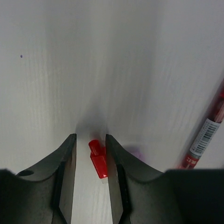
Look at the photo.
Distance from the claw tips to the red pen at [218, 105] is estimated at 0.10 m.
